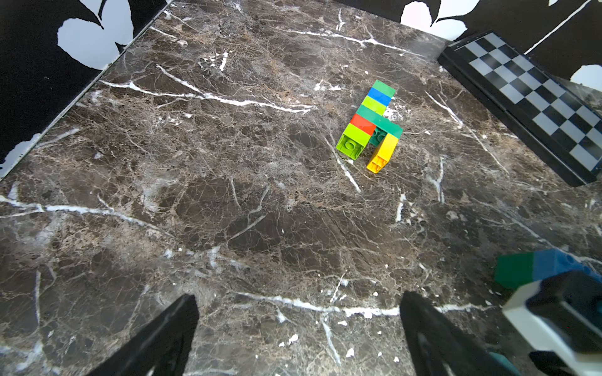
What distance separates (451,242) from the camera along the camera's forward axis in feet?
0.840

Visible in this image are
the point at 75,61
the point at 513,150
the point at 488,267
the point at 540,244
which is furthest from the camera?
the point at 513,150

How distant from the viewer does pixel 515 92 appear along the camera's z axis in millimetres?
344

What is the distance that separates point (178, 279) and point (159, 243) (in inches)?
1.54

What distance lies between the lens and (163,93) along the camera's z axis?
0.285m

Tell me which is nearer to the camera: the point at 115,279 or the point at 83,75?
the point at 115,279

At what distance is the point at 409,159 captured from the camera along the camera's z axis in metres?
0.298

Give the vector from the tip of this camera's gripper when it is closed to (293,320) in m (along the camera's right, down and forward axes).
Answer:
(-0.002, 0.073, 0.106)

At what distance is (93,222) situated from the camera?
0.211 metres

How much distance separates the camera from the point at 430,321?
7.5 centimetres

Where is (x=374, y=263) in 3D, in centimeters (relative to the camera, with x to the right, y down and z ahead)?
(8.7, 8.5, 23.3)

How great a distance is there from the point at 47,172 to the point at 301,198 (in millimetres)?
274

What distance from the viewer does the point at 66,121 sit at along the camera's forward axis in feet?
0.819

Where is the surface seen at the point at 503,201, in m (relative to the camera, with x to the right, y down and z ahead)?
(0.288, 0.024, 0.292)

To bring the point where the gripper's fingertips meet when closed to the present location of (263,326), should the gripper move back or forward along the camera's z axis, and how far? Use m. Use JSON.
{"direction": "forward", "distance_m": 0.101}

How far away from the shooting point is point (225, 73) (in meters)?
0.315

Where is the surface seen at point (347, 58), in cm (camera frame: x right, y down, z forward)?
(9.0, -20.2, 36.8)

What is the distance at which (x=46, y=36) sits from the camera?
26.6 cm

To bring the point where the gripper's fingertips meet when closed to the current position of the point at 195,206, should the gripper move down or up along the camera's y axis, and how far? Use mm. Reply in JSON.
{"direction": "up", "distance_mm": 26}

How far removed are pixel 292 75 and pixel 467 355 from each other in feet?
1.133

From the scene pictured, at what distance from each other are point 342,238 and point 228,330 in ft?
0.462

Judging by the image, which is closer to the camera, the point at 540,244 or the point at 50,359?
the point at 50,359

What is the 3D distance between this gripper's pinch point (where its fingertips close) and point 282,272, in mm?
128

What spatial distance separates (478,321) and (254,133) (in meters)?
0.325

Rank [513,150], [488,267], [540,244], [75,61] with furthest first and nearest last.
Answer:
[513,150]
[75,61]
[540,244]
[488,267]

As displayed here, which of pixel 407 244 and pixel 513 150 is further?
pixel 513 150
